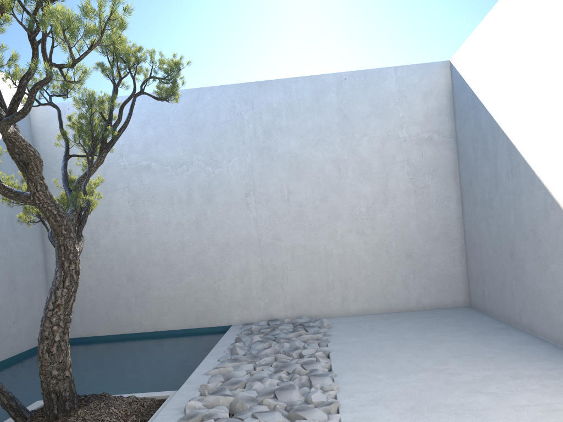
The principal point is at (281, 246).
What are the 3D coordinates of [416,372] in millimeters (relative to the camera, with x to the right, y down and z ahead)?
(893, 835, 3219)

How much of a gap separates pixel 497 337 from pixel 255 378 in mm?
2041

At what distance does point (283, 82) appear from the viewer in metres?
5.51

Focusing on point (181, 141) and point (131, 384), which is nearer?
point (131, 384)

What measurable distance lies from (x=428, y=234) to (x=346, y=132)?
1480mm

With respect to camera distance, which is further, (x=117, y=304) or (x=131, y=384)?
(x=117, y=304)

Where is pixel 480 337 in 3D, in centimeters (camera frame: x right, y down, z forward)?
(164, 75, 401)

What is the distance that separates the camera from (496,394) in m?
2.68

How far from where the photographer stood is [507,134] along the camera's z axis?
409 centimetres

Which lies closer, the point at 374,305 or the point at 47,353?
the point at 47,353

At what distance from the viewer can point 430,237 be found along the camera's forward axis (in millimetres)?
5466

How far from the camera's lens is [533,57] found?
3.53 meters

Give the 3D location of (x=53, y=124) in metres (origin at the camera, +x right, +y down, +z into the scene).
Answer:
(-2.66, -1.42, 5.67)

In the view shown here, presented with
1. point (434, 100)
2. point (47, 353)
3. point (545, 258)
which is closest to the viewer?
point (47, 353)

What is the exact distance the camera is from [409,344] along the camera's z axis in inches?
156

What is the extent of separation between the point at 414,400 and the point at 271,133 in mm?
3643

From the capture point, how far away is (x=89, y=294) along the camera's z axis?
5.70 meters

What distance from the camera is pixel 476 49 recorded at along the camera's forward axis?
15.1 feet

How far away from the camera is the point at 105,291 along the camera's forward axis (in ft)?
18.7

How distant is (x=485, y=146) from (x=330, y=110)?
175cm

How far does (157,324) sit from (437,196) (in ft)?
11.6

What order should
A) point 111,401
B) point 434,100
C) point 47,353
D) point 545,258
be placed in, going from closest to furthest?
point 47,353 < point 111,401 < point 545,258 < point 434,100

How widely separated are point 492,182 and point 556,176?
1.13 meters
